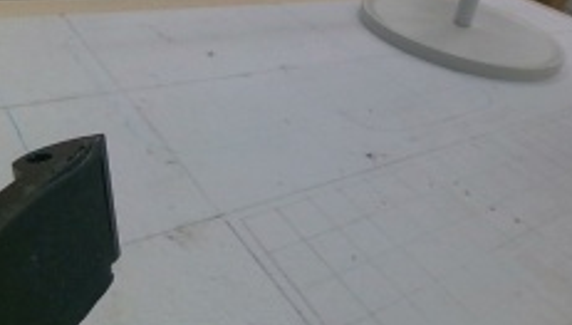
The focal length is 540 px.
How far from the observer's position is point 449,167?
0.320m

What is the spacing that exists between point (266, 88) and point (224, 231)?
149 millimetres

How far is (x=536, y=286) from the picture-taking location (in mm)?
246

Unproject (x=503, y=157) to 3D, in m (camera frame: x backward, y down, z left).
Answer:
(-0.343, -0.003, -0.142)

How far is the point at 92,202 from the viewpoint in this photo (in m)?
0.084

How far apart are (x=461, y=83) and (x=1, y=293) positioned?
0.419m

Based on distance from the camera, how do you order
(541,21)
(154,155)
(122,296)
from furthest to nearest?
(541,21) > (154,155) > (122,296)

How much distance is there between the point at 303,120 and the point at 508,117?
0.544 ft

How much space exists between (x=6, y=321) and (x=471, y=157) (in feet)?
1.021

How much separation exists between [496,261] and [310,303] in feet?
0.325

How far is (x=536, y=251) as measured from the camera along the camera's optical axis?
0.874 feet

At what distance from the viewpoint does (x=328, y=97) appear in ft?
1.219

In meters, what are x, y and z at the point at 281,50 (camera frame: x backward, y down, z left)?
(-0.428, -0.090, 0.004)

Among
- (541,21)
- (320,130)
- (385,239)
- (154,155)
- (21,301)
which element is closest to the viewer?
(21,301)

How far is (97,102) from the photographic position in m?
0.318

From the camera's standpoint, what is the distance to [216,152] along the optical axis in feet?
0.968

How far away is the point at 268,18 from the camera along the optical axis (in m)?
0.486

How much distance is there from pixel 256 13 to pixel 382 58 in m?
0.127

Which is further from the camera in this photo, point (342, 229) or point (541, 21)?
point (541, 21)

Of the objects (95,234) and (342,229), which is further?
(342,229)

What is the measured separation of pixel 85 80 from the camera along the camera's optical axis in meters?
0.337

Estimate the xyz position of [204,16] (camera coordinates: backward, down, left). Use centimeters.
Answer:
(-46.2, -12.7, 7.0)

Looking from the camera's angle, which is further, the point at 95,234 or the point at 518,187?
the point at 518,187
